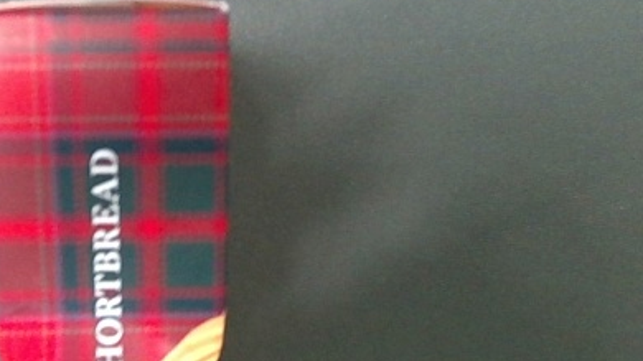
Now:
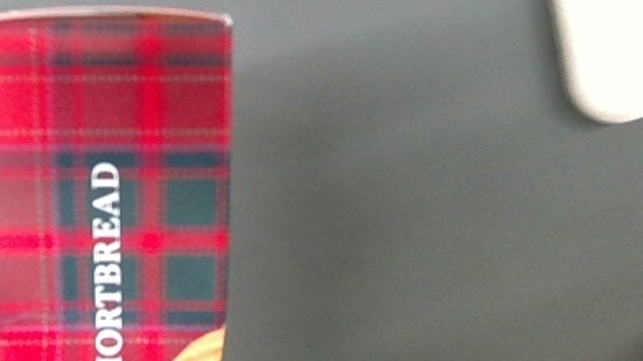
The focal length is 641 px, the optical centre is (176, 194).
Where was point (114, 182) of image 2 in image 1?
moved
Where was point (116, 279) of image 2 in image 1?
moved
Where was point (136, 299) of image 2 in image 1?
moved
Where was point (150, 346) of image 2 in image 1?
moved
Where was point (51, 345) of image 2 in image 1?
moved
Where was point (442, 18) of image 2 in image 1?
out of view
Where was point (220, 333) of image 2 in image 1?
moved
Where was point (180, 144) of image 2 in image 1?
moved
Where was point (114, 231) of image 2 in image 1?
moved
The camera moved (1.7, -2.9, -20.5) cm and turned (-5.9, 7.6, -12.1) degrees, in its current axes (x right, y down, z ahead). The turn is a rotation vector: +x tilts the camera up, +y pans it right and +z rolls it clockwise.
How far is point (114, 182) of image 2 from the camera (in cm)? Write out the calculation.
Match in image 1: it moved, so can't triangulate
Depth by eye ≈ 9.8 cm
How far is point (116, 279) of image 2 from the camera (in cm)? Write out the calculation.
Match in image 1: it moved, so can't triangulate
Depth by eye ≈ 10.1 cm
